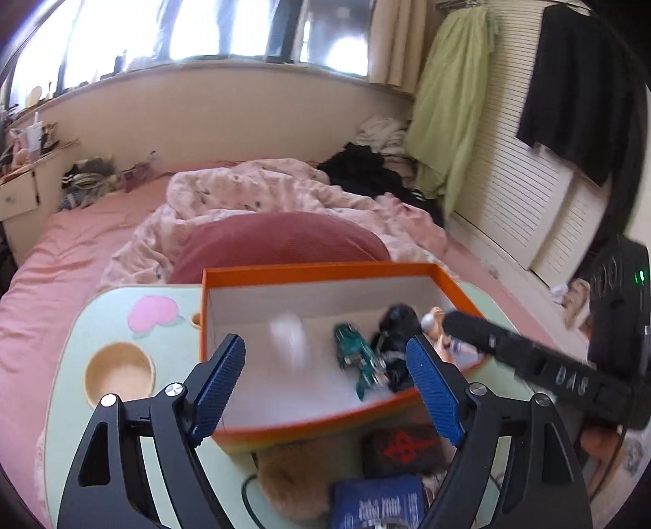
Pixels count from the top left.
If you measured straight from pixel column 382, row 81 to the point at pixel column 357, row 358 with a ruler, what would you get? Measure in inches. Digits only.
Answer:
46.1
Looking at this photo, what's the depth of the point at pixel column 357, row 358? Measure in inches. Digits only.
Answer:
7.8
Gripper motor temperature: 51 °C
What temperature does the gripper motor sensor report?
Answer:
The gripper motor sensor reports 51 °C.
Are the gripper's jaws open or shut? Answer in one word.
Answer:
Open
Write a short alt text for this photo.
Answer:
A robot gripper with blue pads reaches toward a small table in front of a bed in a lived-in bedroom.
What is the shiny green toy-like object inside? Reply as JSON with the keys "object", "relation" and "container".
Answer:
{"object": "shiny green toy-like object", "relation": "in", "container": "orange-rimmed box"}
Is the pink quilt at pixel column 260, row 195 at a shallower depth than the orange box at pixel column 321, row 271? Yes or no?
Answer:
no
